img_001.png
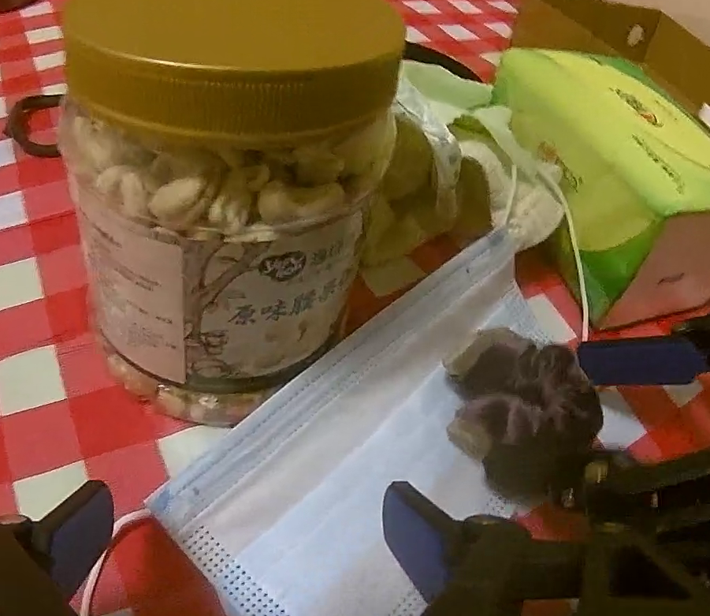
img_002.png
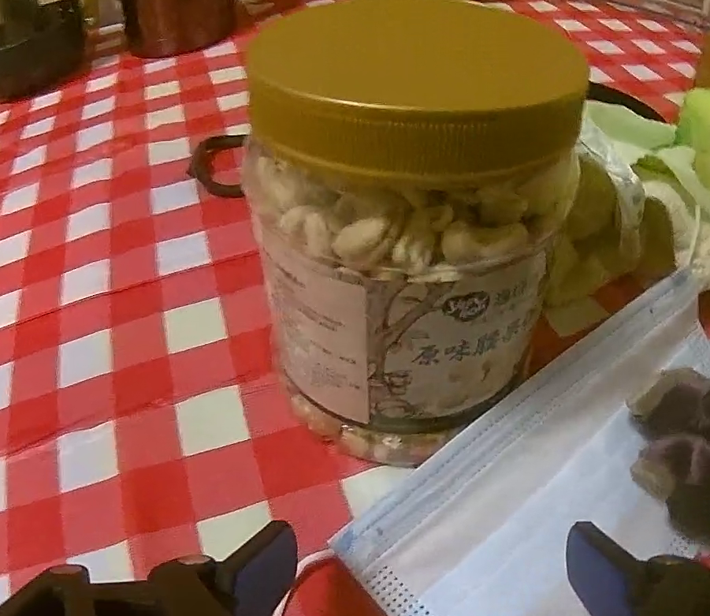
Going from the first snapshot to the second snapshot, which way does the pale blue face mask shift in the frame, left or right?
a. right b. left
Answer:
a
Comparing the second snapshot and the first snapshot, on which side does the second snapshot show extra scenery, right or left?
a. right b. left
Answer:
b
